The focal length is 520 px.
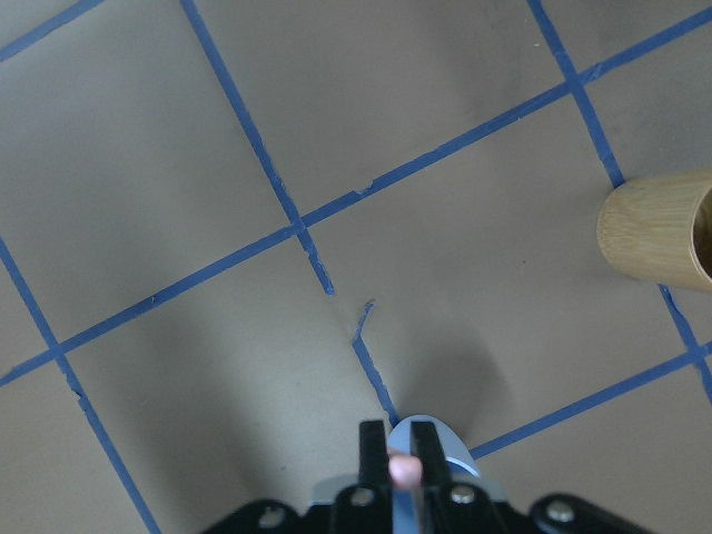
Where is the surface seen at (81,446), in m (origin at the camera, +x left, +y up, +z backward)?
(0.245, -0.159, -0.456)

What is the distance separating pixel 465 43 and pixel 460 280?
0.610ft

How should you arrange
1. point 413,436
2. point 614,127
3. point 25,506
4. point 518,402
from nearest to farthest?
1. point 413,436
2. point 614,127
3. point 518,402
4. point 25,506

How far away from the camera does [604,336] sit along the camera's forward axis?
0.419 m

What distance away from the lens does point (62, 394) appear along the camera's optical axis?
1.484 feet

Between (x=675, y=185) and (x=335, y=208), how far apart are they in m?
0.238

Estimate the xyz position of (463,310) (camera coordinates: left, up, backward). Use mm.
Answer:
(-86, -36, -424)

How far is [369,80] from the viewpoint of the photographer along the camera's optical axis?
1.343ft

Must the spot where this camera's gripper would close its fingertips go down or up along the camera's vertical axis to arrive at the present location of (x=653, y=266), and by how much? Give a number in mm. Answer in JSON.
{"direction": "up", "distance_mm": 58}

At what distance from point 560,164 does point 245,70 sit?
26.1cm

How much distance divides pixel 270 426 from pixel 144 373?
0.119 metres

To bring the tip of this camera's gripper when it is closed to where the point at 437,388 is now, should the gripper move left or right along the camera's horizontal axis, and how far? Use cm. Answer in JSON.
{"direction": "right", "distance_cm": 5.5}

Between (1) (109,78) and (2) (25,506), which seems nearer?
(1) (109,78)

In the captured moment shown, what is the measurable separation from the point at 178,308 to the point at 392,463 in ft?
1.122

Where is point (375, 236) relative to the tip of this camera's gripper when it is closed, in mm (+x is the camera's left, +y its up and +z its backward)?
(-2, 83, -262)

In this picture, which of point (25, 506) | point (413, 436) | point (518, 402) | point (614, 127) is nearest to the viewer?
point (413, 436)

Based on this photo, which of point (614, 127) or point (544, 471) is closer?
point (614, 127)

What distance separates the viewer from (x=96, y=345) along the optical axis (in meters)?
0.446

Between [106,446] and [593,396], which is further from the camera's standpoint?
[106,446]

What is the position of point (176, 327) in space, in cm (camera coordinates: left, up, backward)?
(15.5, -5.1, -44.0)

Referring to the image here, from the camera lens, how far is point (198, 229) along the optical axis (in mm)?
430

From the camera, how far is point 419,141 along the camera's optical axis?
412mm

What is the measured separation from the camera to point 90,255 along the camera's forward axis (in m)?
0.438

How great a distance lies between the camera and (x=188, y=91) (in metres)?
0.419

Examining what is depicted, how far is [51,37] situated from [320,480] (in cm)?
43.2

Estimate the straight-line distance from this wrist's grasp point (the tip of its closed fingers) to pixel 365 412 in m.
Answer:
0.285

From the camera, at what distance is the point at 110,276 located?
1.439 ft
